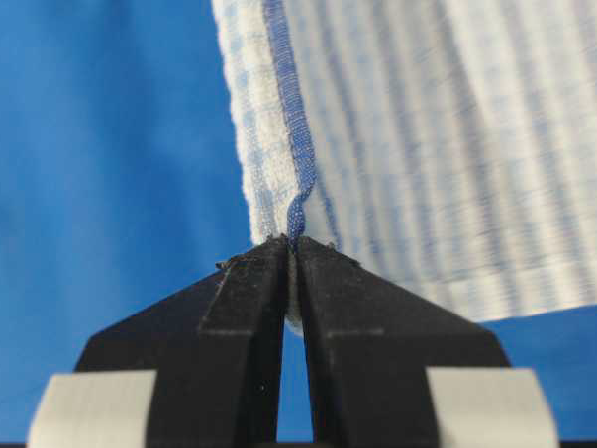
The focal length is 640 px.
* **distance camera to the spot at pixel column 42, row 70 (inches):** 11.6
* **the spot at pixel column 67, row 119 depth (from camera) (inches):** 11.3
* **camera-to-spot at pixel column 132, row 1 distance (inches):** 11.6
